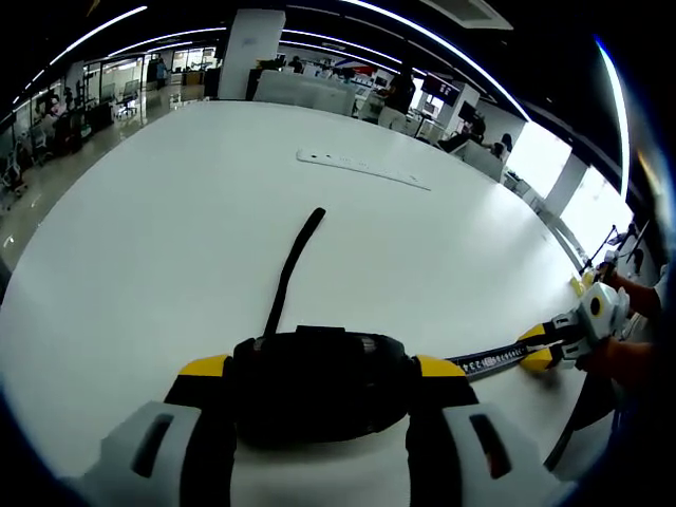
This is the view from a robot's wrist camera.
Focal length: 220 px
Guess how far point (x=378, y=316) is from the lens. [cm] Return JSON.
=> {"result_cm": 19.0}
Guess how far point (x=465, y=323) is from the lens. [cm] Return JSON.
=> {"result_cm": 21.1}
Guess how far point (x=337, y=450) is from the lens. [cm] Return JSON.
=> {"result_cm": 10.6}
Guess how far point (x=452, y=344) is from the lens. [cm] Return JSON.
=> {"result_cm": 18.7}
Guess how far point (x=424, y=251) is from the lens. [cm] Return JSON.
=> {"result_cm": 27.8}
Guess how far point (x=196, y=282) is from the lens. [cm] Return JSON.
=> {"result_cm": 16.3}
